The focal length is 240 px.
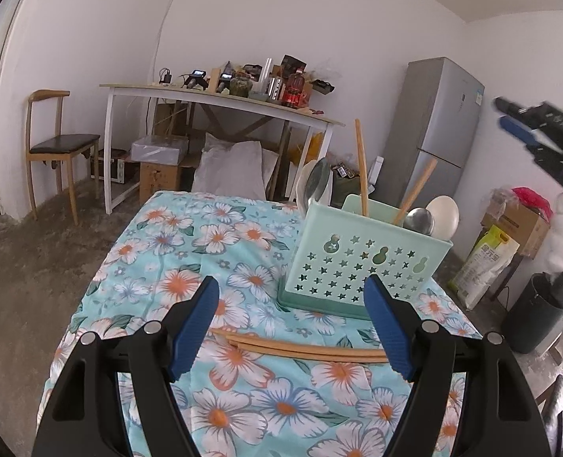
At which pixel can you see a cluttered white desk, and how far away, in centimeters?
(219, 97), 89.5 centimeters

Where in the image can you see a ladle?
(316,180)

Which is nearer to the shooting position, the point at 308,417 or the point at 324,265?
the point at 308,417

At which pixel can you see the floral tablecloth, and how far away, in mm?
[212,243], 337 mm

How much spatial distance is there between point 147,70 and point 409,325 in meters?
2.681

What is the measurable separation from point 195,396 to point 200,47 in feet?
8.237

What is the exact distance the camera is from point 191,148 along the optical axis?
1518mm

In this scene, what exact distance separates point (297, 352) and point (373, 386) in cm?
9.0

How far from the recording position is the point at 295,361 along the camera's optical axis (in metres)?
0.211

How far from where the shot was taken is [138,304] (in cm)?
21.1

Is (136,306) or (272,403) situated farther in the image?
(136,306)

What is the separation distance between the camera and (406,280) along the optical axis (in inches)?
10.54

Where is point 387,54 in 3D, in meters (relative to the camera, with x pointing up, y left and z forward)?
(1.720, -1.039, 1.784)

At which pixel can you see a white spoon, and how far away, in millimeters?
(443, 214), 232 millimeters

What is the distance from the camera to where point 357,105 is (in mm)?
2029

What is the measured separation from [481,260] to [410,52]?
83.47 inches

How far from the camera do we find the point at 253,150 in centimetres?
152.4

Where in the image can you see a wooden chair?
[59,144]

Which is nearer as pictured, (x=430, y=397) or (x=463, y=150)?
(x=430, y=397)

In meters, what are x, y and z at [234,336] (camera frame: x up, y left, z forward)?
(-0.105, 0.047, 0.218)

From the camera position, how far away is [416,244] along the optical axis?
24.1 centimetres

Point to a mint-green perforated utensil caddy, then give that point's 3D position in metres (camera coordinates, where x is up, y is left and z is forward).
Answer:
(370, 263), at (-0.040, -0.099, 0.257)

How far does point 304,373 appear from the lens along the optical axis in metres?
0.200
